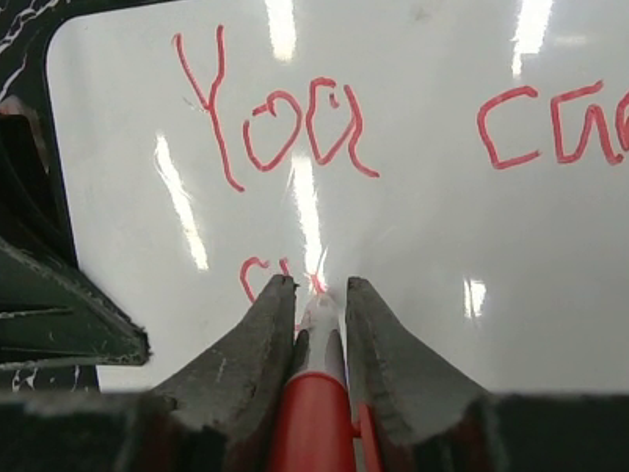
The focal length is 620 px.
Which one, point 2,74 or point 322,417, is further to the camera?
point 2,74

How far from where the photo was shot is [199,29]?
215 mm

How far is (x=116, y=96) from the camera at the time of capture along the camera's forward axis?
233 millimetres

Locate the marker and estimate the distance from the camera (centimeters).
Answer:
[317,447], 7.7 centimeters

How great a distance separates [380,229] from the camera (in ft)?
0.684

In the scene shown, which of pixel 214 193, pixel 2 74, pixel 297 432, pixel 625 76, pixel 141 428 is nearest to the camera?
pixel 141 428

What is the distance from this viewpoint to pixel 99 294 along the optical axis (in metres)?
0.255

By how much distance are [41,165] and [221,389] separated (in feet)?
0.763

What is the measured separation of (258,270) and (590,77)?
12.9 centimetres

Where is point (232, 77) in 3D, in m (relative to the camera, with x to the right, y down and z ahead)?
(-0.029, -0.056, 0.215)

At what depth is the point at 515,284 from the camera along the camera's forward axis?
0.195m

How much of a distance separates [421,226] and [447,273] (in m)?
0.018

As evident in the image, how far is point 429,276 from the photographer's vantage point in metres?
0.205

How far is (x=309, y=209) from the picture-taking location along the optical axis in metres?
0.216

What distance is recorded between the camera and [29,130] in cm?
27.9

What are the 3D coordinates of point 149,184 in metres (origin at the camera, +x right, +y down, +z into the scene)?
(-0.063, -0.020, 0.237)

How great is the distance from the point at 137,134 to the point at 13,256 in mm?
71
